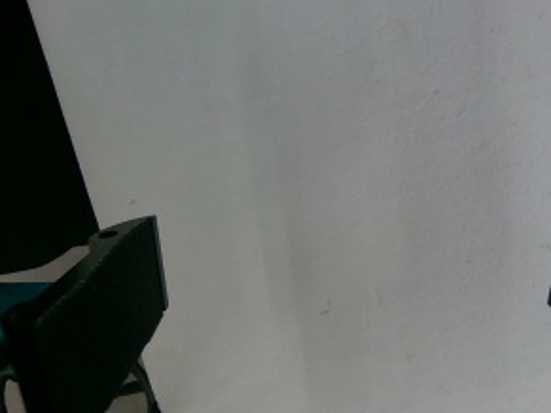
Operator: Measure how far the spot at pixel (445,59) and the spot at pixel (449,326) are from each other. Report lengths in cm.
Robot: 13.5 centimetres.
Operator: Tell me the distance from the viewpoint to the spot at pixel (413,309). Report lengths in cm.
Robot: 20.9 centimetres.
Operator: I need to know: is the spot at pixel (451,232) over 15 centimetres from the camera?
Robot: Yes.
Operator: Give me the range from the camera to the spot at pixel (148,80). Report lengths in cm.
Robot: 19.0 centimetres.
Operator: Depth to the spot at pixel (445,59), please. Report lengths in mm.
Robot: 180 millimetres.
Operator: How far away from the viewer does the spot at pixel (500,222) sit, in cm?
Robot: 19.6 centimetres.
